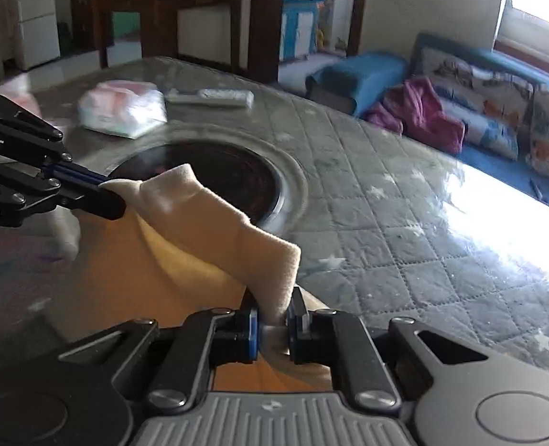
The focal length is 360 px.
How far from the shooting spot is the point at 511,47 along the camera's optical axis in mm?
1548

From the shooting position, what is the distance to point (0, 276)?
27.8 centimetres

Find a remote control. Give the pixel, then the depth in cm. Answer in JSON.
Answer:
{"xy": [214, 98], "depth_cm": 60.7}

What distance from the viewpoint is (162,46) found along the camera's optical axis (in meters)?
2.49

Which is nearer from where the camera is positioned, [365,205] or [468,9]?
[365,205]

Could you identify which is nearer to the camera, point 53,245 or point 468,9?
point 53,245

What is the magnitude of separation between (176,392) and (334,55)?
4187 mm

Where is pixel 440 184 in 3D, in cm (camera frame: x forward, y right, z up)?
(46.5, 23.6, 5.4)

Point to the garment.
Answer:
(200,232)

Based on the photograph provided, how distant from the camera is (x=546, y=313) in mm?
291

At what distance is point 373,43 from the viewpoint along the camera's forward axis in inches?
72.37

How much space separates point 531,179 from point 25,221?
1.64m

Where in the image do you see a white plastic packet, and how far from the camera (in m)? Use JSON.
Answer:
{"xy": [123, 111], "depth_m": 0.471}

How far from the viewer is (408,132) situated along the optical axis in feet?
4.28

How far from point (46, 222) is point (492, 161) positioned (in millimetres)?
1523

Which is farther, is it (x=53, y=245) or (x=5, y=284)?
(x=53, y=245)

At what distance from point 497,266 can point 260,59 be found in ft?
8.29

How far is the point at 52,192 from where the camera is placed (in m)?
0.17

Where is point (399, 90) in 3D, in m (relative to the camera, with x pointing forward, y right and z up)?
(1.426, 0.552, 0.579)

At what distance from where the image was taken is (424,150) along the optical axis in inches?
21.33
